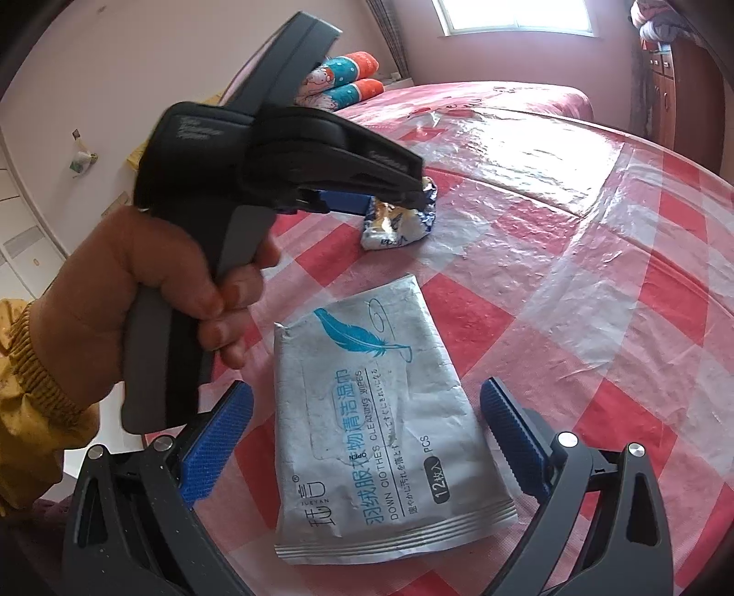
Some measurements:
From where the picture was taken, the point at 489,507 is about 8.0 cm away.
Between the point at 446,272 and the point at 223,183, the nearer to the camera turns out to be the point at 223,183.
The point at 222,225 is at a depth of 9.9 cm.
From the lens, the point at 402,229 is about 19.4 cm away.
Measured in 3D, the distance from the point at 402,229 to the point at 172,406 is 17.5 cm.
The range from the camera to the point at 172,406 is 9.3 cm.
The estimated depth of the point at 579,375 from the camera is 10.0 cm.
